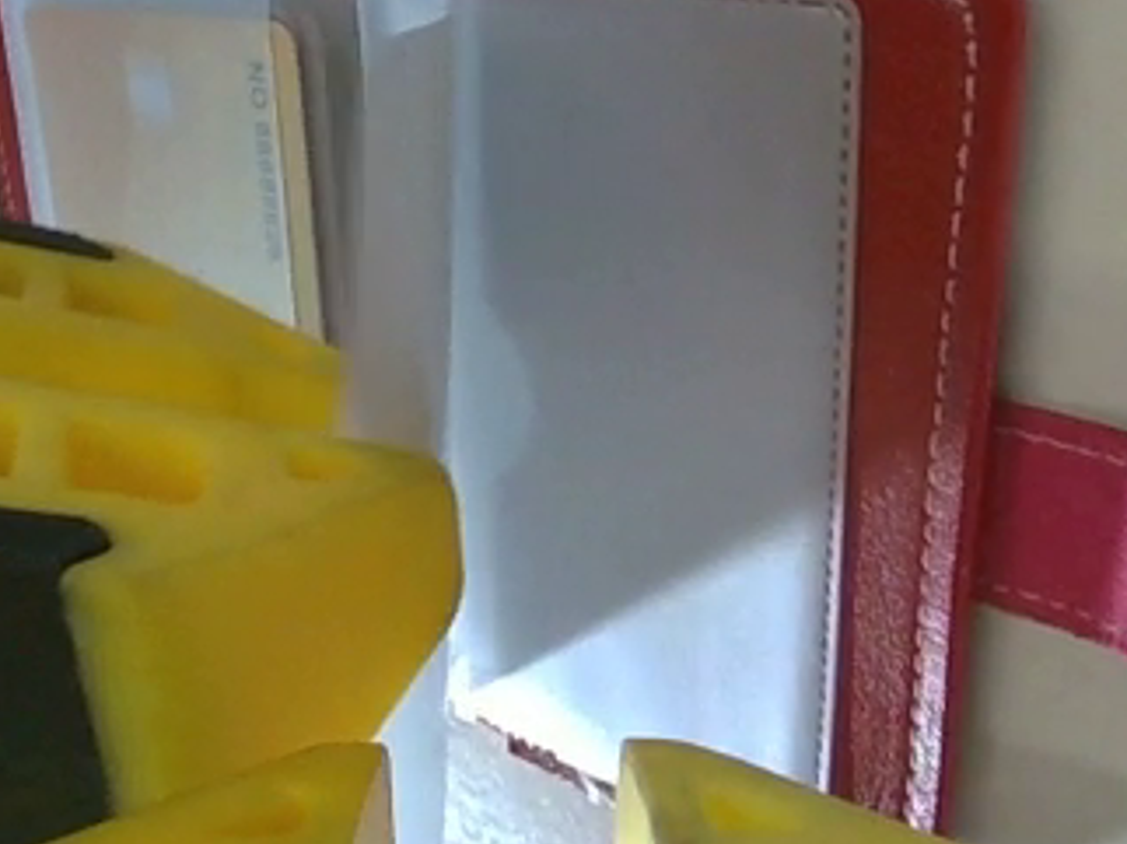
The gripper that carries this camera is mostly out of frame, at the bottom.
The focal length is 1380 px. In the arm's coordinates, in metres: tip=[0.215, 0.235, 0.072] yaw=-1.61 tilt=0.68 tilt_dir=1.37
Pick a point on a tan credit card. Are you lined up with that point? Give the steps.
Tan credit card: at (169, 110)
Spot straight below the gripper: (864, 505)
Offset right in the picture ~ -0.094 m
Offset up in the picture ~ 0.027 m
Picture right, in the arm's axes = (cos(yaw), sin(yaw)) = (cos(-1.61), sin(-1.61)) = (-0.039, -0.999)
Picture up, in the arm's axes = (-sin(yaw), cos(yaw)) = (0.999, -0.039)
Move = offset right * picture right + offset up * picture up = -0.094 * (-0.039, -0.999) + 0.027 * (0.999, -0.039) = (0.031, 0.093) m
Target = tip + move = (0.215, 0.235) + (0.031, 0.093) = (0.246, 0.328) m
Length of the move = sqrt(0.031**2 + 0.093**2) = 0.098 m
Lined up (within 0.02 m)? 0.098 >= 0.02, so no
